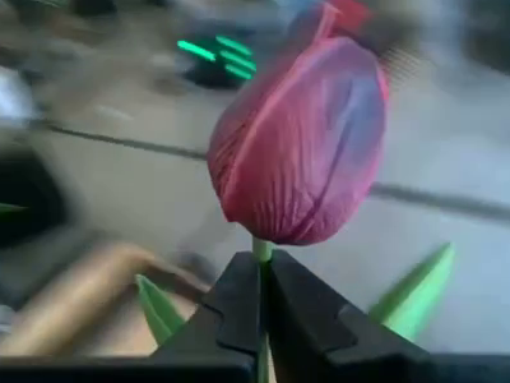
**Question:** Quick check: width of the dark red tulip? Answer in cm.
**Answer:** 5.0 centimeters

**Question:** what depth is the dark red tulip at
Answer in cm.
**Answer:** 9.4 centimeters

